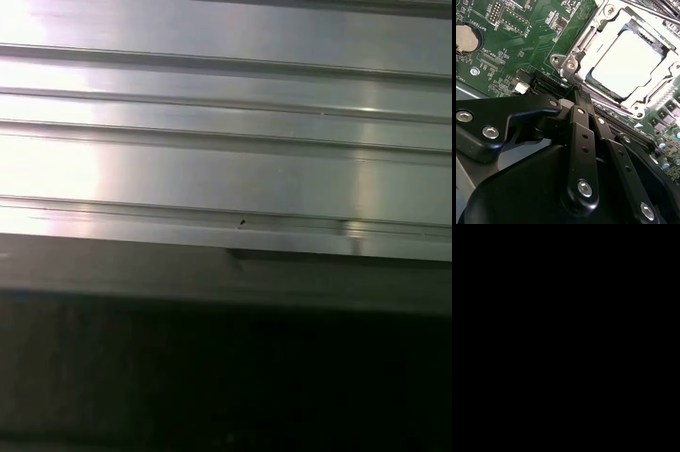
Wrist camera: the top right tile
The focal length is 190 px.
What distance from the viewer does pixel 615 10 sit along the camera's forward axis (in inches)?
4.97

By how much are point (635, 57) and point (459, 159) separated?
131 mm

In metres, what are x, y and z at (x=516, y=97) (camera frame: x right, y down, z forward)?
(-0.029, -0.008, 0.103)

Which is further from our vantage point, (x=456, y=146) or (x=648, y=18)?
(x=648, y=18)

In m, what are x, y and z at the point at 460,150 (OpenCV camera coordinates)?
(-0.042, 0.015, 0.071)

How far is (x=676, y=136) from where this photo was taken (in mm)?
183

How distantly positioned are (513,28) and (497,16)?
0.043 feet

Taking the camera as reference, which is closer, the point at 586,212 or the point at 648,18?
the point at 586,212

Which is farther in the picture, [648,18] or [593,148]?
[648,18]

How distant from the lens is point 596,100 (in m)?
0.169

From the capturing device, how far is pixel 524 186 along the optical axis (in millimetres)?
64

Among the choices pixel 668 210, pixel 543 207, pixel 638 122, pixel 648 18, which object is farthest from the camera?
pixel 638 122

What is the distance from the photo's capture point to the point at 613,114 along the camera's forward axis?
17.8cm

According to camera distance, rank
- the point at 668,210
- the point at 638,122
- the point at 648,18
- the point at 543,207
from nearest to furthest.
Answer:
1. the point at 543,207
2. the point at 668,210
3. the point at 648,18
4. the point at 638,122

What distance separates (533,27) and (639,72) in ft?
0.294

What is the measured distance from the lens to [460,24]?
132 mm

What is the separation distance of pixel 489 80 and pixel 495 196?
127mm

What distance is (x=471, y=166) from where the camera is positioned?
0.227 ft

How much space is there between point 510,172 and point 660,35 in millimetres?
139

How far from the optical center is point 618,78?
150 millimetres

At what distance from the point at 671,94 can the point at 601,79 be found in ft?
0.222

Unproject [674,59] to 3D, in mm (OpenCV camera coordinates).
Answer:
(83, -41, 143)

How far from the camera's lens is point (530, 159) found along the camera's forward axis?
76 mm
